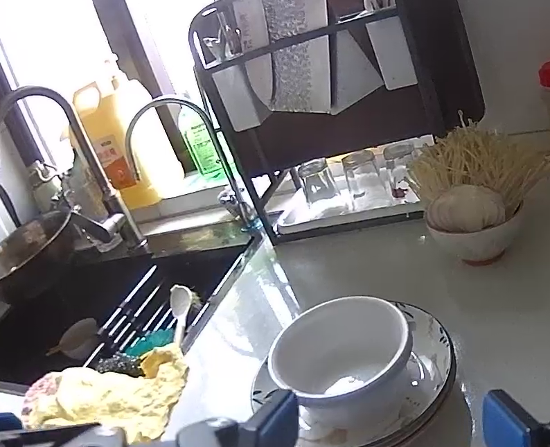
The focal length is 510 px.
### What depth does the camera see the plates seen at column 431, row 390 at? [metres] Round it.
0.39 metres

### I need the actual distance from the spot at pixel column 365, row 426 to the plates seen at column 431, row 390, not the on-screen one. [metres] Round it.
0.06 metres

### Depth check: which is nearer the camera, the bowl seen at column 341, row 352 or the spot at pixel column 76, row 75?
the bowl seen at column 341, row 352

